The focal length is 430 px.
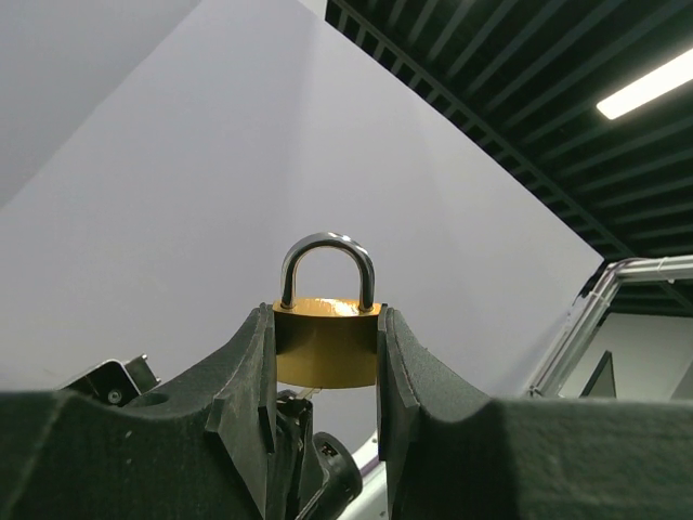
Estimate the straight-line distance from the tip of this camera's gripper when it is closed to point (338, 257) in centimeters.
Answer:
69.3

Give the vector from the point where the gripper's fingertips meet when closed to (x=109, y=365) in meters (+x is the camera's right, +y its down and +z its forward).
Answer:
(-0.138, 0.041, 0.104)

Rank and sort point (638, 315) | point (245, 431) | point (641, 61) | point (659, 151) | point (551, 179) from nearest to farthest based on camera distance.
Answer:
point (245, 431) → point (641, 61) → point (659, 151) → point (551, 179) → point (638, 315)

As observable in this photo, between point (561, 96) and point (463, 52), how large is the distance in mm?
685

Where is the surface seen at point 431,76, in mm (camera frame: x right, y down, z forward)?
(600, -1393, 3116)

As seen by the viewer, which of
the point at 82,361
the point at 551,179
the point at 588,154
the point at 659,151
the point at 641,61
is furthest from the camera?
the point at 551,179

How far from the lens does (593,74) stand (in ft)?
7.574

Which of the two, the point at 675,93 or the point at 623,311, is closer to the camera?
the point at 675,93

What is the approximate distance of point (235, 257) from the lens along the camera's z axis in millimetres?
816

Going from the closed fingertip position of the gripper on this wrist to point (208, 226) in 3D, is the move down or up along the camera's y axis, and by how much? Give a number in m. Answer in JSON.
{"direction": "up", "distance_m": 0.092}

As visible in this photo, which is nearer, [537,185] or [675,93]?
[675,93]

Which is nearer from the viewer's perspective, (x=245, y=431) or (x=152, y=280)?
(x=245, y=431)

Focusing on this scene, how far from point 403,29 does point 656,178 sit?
6.360 feet

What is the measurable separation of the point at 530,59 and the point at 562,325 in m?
2.183

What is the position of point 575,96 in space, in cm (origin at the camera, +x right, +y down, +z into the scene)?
(133.8, -99.9, 249.5)

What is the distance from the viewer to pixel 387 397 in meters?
0.108

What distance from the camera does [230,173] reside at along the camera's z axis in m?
0.824

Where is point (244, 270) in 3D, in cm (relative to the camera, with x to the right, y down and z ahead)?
(-20.4, 1.0, 81.7)

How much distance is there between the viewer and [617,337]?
383.5 centimetres

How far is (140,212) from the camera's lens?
798 mm

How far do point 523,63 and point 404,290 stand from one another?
2.325 m

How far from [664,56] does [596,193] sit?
119.3 centimetres

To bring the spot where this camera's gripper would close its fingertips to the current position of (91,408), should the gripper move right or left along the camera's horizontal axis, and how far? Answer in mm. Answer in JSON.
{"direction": "left", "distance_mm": 19}

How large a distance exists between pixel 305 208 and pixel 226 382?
772 mm

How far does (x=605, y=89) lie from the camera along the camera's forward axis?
2.322 metres

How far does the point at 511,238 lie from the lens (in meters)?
0.894

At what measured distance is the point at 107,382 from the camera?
0.813 ft
